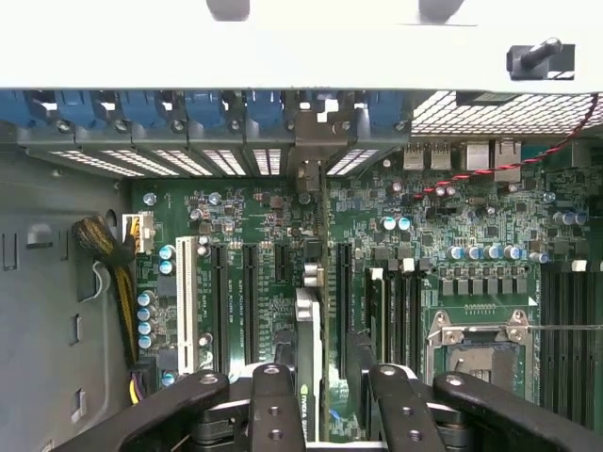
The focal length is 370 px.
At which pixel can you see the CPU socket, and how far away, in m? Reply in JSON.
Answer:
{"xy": [480, 347], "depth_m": 0.253}

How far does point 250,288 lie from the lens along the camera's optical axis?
24.4 centimetres

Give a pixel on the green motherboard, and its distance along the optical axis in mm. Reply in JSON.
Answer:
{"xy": [472, 217], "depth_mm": 252}

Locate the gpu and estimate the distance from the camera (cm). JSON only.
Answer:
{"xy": [311, 326], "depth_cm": 17.8}

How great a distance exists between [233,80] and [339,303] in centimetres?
18.0

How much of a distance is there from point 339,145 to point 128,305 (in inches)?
6.76

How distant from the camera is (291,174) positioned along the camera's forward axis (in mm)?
225

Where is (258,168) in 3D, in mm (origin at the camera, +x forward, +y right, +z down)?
(201, -23, -34)

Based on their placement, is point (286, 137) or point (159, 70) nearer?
point (159, 70)

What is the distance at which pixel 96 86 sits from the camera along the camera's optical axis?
92 mm

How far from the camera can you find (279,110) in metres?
0.127

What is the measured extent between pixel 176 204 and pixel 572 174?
0.273 metres

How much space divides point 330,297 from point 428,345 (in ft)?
0.248

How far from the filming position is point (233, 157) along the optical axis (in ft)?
0.554

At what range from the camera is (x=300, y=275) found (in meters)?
0.247

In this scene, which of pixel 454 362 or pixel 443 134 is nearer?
pixel 443 134

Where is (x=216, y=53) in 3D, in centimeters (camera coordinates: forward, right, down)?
(9.3, -2.1, -4.5)

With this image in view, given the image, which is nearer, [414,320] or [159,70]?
[159,70]

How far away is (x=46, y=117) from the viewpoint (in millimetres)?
127

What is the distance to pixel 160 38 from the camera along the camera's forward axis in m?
0.093
